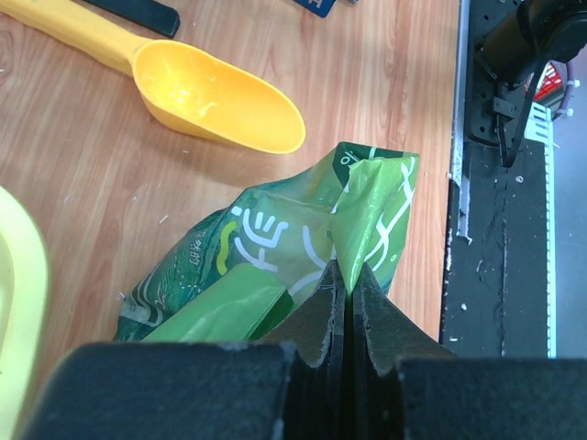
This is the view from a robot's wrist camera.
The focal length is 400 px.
Query: Taking x as the pixel column, increasing rightward, which object would argmax over x return: the yellow scoop at (206, 98) or the green pouch at (315, 217)?
Result: The green pouch.
Query: To bring the green pouch at (315, 217) into the middle of the view after focusing on the yellow scoop at (206, 98), should I tell the operator to pan right or left?
Result: Right.
